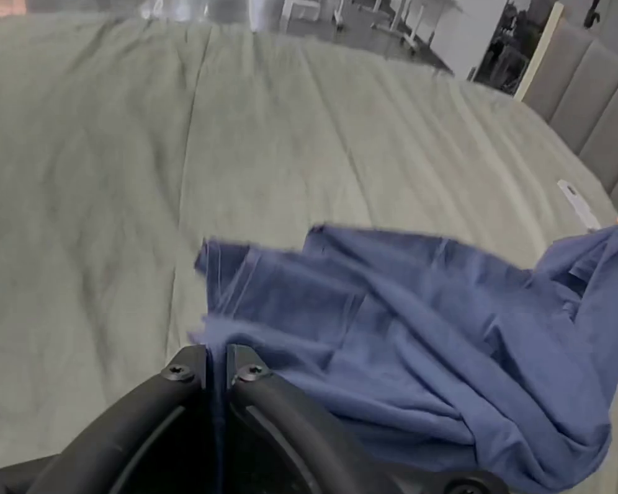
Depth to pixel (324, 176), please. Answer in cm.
It's about 42.8 cm away.
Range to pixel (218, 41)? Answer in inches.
About 25.1 in.
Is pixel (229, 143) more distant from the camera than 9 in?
Yes
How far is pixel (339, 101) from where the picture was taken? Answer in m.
Looks like 0.587 m.
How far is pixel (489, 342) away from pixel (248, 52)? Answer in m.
Somewhere around 0.647 m.
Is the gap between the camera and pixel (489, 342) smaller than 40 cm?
Yes
